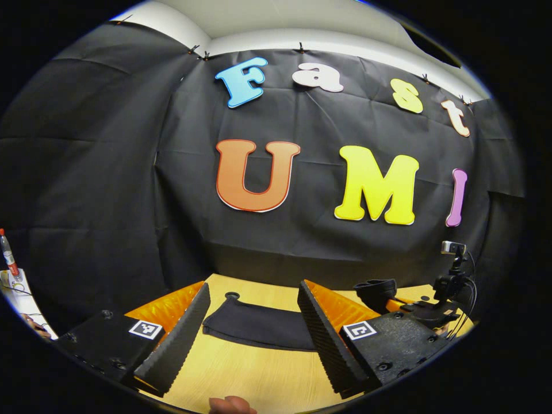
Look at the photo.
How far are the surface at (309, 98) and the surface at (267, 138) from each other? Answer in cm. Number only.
28.9

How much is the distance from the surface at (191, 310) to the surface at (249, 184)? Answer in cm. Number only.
61.3

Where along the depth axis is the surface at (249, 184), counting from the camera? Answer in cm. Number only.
67.6

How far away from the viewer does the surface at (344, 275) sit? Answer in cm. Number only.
64.7

